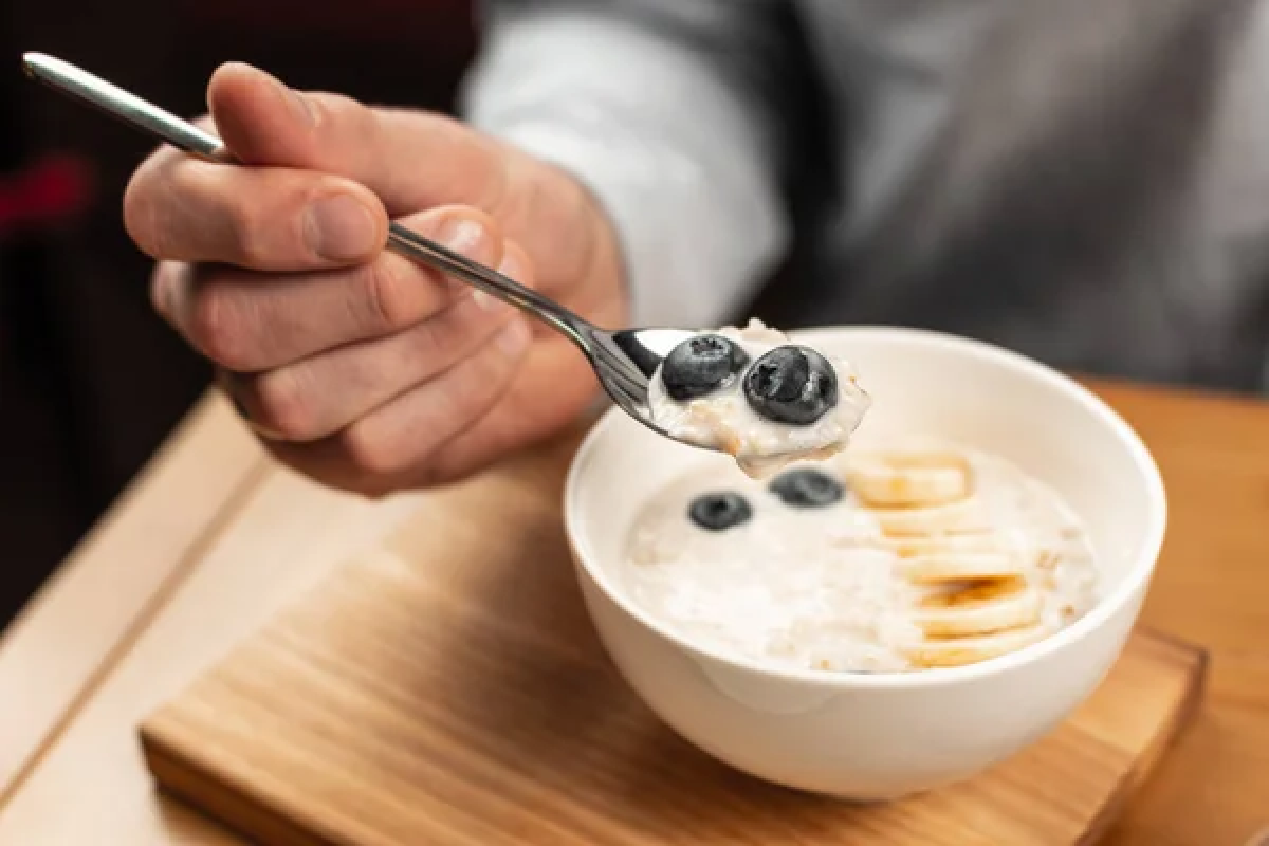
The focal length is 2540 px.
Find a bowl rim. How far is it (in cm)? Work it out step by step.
Location: (927, 675)
Endpoints: (580, 565), (1164, 502)
Size in the image = sqrt((1164 - 580)**2 + (565 - 502)**2) = 587 px
Physical size ~ 12.5 cm
Depth = focal length * physical size / size in the image = 2540 * 12.5 / 587 = 54.1 cm
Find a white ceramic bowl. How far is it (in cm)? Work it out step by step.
Location: (887, 705)
Endpoints: (624, 675), (1157, 481)
Size in the image = sqrt((1157 - 624)**2 + (675 - 481)**2) = 567 px
Physical size ~ 11.9 cm
Depth = focal length * physical size / size in the image = 2540 * 11.9 / 567 = 53.3 cm
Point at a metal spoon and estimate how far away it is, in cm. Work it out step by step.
Location: (595, 345)
Endpoints: (30, 53), (684, 440)
Size in the image = sqrt((684 - 30)**2 + (440 - 53)**2) = 760 px
Physical size ~ 16.7 cm
Depth = focal length * physical size / size in the image = 2540 * 16.7 / 760 = 55.8 cm
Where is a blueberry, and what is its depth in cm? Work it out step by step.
Location: (792, 385)
Endpoints: (745, 383), (836, 385)
Size in the image = sqrt((836 - 745)**2 + (385 - 383)**2) = 91 px
Physical size ~ 1.9 cm
Depth = focal length * physical size / size in the image = 2540 * 1.9 / 91 = 53.0 cm
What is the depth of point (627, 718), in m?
0.585
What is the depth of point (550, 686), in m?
0.596
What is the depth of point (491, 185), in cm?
62.3
